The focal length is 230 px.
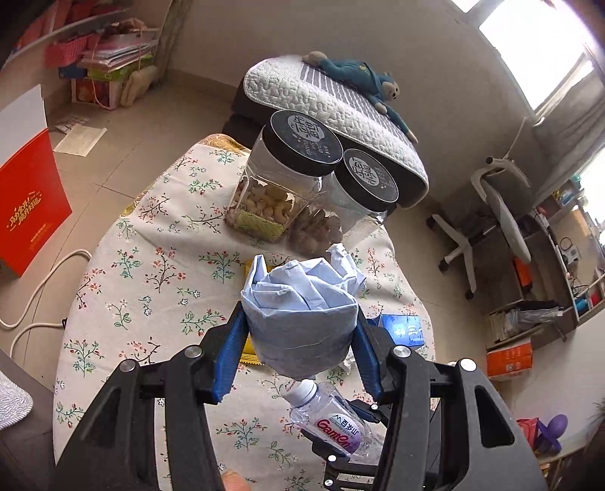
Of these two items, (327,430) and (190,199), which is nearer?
(327,430)

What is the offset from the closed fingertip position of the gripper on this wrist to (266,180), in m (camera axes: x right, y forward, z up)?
(-0.033, 0.109, 0.109)

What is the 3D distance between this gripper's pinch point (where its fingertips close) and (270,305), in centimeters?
3.9

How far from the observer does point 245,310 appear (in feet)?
0.33

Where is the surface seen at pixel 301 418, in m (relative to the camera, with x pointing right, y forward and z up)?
(0.003, 0.166, -0.148)

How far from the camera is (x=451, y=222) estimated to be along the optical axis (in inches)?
52.74

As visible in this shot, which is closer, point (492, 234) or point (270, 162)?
point (270, 162)

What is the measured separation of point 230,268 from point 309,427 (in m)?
0.21

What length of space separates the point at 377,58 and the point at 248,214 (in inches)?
39.60

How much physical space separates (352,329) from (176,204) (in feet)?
0.98

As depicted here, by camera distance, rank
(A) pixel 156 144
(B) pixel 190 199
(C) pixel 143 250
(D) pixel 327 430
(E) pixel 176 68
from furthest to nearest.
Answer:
(E) pixel 176 68, (A) pixel 156 144, (B) pixel 190 199, (C) pixel 143 250, (D) pixel 327 430

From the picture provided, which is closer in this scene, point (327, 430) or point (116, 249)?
point (327, 430)

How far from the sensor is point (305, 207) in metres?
0.29

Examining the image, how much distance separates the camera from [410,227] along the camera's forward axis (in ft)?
3.73

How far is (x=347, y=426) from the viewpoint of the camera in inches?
6.25

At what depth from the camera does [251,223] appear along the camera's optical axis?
30.9 cm

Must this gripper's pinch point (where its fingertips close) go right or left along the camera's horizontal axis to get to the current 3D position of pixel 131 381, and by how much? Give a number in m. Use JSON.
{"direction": "left", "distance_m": 0.054}

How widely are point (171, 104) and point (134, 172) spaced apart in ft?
1.49

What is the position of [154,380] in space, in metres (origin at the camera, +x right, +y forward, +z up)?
(-0.050, 0.061, -0.045)

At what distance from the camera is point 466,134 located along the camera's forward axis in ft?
3.05

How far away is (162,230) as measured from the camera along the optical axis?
0.26 m

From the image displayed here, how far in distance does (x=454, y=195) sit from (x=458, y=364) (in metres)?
1.61

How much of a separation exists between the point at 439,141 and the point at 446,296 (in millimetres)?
846

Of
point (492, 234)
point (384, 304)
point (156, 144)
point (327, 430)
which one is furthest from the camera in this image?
point (492, 234)

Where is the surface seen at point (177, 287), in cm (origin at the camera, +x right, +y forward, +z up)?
(-14.2, 24.7, -4.4)

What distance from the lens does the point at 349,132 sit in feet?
1.57

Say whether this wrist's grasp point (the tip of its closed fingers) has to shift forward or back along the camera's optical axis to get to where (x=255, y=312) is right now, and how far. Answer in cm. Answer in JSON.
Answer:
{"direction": "back", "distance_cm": 3.5}
